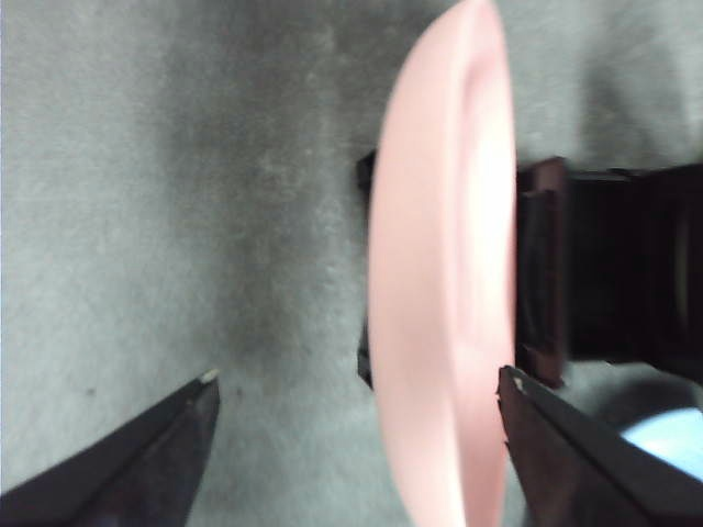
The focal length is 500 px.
1. On the image's horizontal axis, does the pink plate at (445, 287) fall left or right of the dish rack at (615, 276)?
left
2. quick depth q: does the dish rack at (615, 276) need to go farther from the cam or closer to the cam to get to the pink plate at (445, 287)?
closer
3. In which vertical direction, as seen in the image, should the gripper move to get closer to the pink plate at (445, 287)?
up
